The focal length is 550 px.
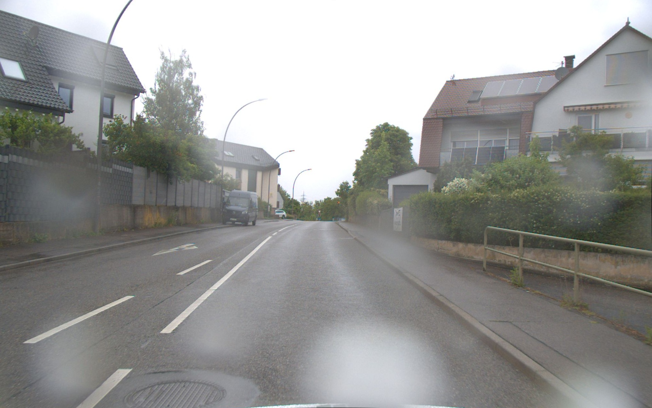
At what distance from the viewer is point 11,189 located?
1540cm

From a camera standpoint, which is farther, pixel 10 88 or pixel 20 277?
pixel 10 88

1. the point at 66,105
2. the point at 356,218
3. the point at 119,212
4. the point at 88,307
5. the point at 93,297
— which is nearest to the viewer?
the point at 88,307

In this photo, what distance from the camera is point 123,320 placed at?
731cm

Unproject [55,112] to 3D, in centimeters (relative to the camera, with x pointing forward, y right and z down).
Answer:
(2687, -1350, -410)

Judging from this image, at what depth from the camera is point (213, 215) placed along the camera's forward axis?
141ft

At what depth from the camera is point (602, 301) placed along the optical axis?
9297 mm

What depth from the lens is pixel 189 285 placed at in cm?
1060

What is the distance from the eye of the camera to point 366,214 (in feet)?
137

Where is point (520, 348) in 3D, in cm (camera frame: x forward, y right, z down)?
(567, 196, 145)

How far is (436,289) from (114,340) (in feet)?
17.9

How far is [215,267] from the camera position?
13745 millimetres

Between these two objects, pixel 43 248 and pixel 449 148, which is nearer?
pixel 43 248

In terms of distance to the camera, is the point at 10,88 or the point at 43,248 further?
the point at 10,88

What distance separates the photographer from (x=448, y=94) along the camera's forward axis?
3930 centimetres

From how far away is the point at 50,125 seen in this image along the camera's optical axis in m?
26.2

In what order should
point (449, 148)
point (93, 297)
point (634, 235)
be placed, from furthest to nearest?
point (449, 148) > point (634, 235) > point (93, 297)

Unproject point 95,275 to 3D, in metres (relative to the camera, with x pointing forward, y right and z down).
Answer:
(11.97, -5.14, 1.55)

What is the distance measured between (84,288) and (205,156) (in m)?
30.6

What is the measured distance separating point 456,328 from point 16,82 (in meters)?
27.7

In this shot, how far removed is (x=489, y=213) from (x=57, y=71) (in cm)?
2546

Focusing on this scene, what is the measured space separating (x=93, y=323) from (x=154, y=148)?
21497mm

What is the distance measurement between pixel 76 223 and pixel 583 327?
17.6 m
